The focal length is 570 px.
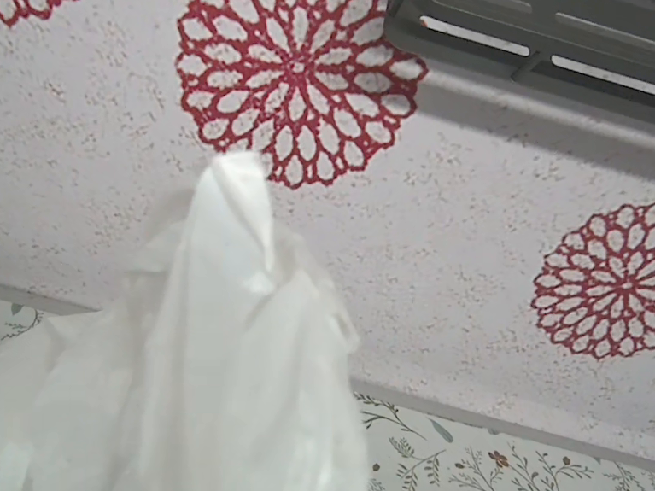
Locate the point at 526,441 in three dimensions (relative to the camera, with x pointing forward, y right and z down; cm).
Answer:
(61.9, 19.8, 18.8)

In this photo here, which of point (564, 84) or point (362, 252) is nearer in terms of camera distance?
point (564, 84)

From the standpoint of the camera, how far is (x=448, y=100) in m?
0.498

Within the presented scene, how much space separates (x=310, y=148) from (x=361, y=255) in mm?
118

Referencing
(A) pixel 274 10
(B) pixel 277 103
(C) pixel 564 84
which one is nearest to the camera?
(C) pixel 564 84

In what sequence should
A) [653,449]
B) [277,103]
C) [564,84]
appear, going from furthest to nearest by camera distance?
1. [653,449]
2. [277,103]
3. [564,84]

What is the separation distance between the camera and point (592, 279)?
1.937ft

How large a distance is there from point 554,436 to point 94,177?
53.7 centimetres

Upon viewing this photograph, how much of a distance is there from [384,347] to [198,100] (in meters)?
0.311

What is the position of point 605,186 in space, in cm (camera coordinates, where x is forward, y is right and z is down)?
(54.2, 24.1, -4.9)

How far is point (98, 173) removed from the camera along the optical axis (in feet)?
1.703

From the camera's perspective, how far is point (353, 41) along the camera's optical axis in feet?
1.544

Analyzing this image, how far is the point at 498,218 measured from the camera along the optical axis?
0.556m

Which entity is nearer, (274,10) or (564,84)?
(564,84)

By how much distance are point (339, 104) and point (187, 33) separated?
139 millimetres

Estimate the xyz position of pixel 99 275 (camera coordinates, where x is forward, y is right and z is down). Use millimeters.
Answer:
(572, -240, 29)

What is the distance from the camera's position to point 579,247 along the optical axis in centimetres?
57.3

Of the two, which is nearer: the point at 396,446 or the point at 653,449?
the point at 396,446

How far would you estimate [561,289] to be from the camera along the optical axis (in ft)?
1.955

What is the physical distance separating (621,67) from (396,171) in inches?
8.18

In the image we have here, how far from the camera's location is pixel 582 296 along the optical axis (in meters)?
0.601

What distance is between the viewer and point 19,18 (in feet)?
1.472

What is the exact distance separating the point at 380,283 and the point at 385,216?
0.072 m
